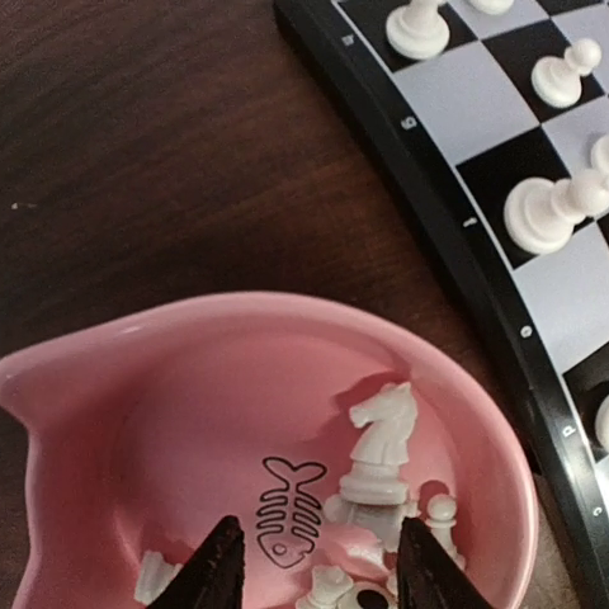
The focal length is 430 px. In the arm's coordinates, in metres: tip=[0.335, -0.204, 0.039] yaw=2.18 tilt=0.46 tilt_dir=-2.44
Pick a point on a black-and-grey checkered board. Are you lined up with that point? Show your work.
Black-and-grey checkered board: at (600, 326)
Going straight down, the gripper lands at: (324, 515)
Offset right in the image ≈ 0.078 m
Offset up in the image ≈ 0.051 m
Image right, in the arm's axes = (cos(yaw), sin(yaw)) = (cos(2.18), sin(2.18)) = (-0.572, 0.820)
Image up, in the arm's axes = (-sin(yaw), cos(yaw)) = (-0.820, -0.572)
Move = offset right * image right + offset up * image up = 0.078 * (-0.572, 0.820) + 0.051 * (-0.820, -0.572) = (-0.086, 0.035) m
Goal = tip + move = (0.335, -0.204) + (-0.086, 0.035) = (0.249, -0.169) m
Distance to move = sqrt((-0.086)^2 + 0.035^2) = 0.093 m
Lined up (within 0.02 m)? 0.093 >= 0.02, so no
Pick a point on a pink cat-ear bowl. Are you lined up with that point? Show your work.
Pink cat-ear bowl: at (166, 415)
Going straight down, the gripper lands at: (324, 515)
Offset right in the image ≈ -0.046 m
Offset up in the image ≈ 0.026 m
Image right, in the arm's axes = (cos(yaw), sin(yaw)) = (cos(2.18), sin(2.18)) = (-0.572, 0.820)
Image up, in the arm's axes = (-sin(yaw), cos(yaw)) = (-0.820, -0.572)
Move = offset right * image right + offset up * image up = -0.046 * (-0.572, 0.820) + 0.026 * (-0.820, -0.572) = (0.005, -0.053) m
Goal = tip + move = (0.335, -0.204) + (0.005, -0.053) = (0.340, -0.257) m
Distance to move = sqrt(0.005^2 + (-0.053)^2) = 0.053 m
Lined up (within 0.02 m)? 0.053 >= 0.02, so no
